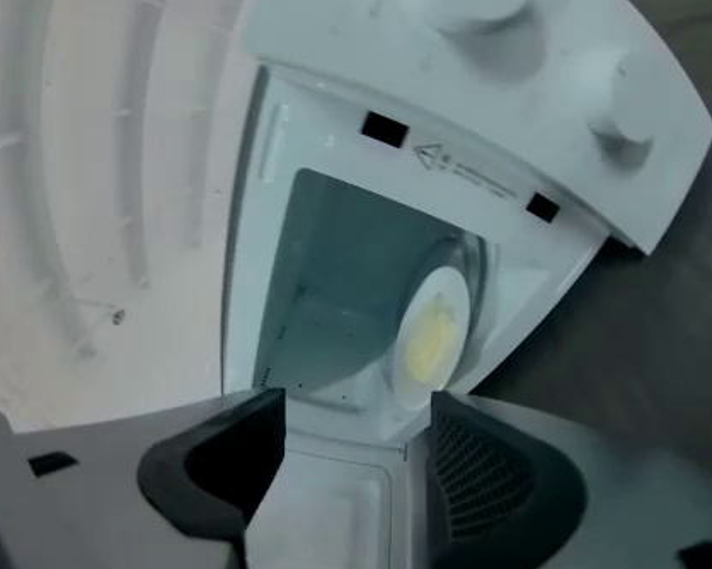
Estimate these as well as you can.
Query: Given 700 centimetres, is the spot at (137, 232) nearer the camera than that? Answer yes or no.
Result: Yes
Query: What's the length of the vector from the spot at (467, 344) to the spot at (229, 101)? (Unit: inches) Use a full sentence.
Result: Measured point to point, the spot at (467, 344) and the spot at (229, 101) are 203.7 inches apart.
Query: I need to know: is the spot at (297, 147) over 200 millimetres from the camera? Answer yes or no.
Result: No
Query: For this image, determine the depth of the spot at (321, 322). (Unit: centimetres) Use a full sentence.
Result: The spot at (321, 322) has a depth from the camera of 42.2 centimetres.
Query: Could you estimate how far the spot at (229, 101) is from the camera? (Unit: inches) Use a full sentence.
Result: The range from the camera to the spot at (229, 101) is 140.4 inches.
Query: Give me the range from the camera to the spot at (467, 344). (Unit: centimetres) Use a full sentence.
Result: The spot at (467, 344) appears at a camera distance of 20.9 centimetres.
